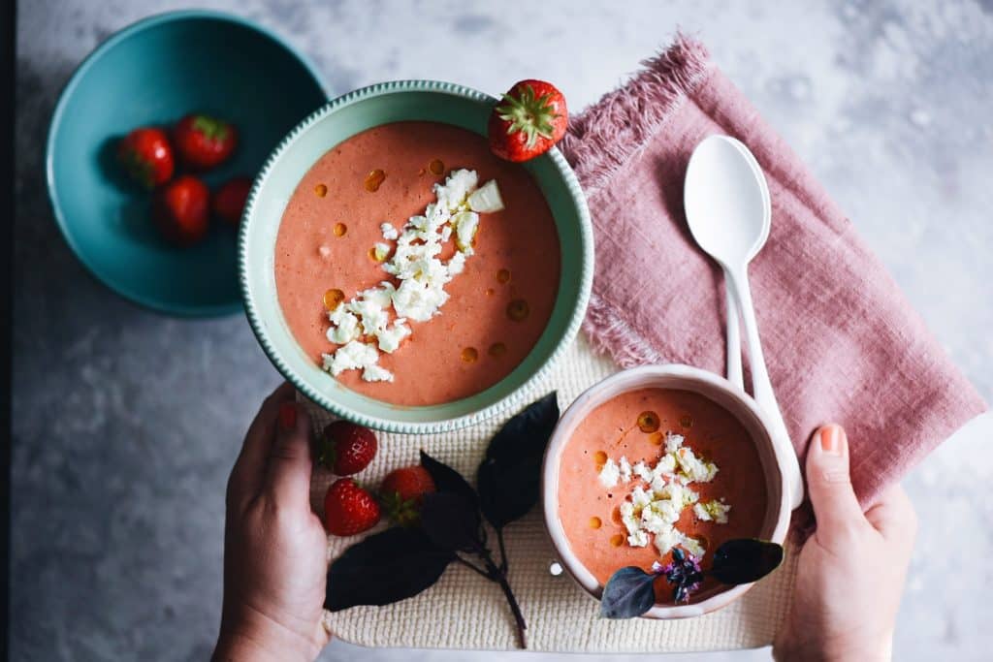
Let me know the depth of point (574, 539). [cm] 65.0 centimetres
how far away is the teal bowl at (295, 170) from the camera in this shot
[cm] 63.4 centimetres
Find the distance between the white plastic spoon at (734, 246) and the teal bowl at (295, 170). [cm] 24.3 centimetres
